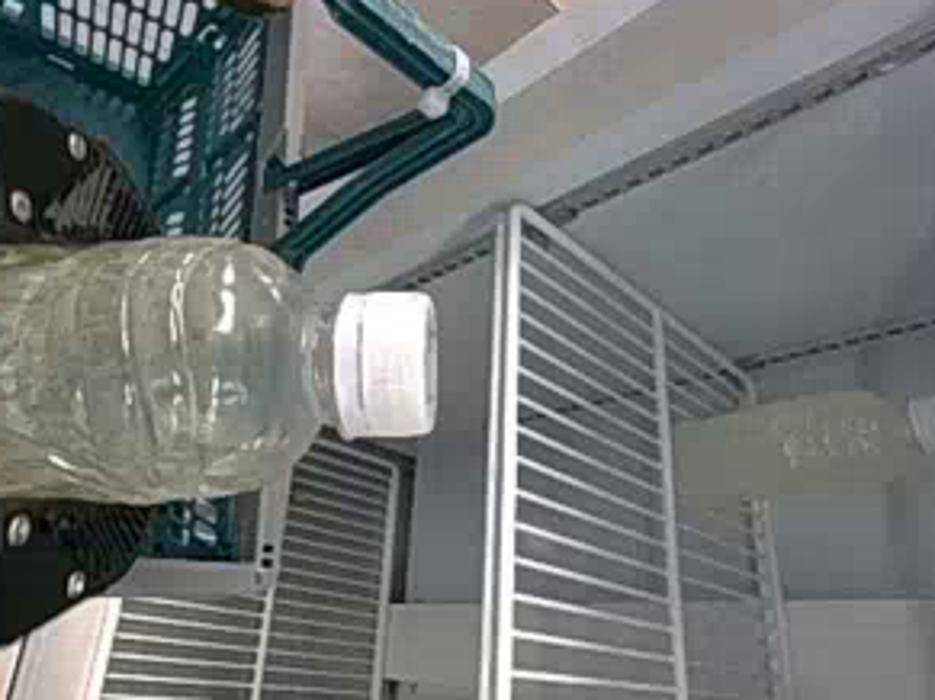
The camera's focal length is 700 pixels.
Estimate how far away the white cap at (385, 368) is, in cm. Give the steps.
Physical size: about 2.9 cm
Endpoints: (385, 293), (385, 435)
Size in the image = 435 - 293 = 142 px
Depth = focal length * physical size / size in the image = 700 * 2.9 / 142 = 14.3 cm
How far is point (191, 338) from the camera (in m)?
0.131
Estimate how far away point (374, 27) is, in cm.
19.1
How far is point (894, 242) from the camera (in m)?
0.427
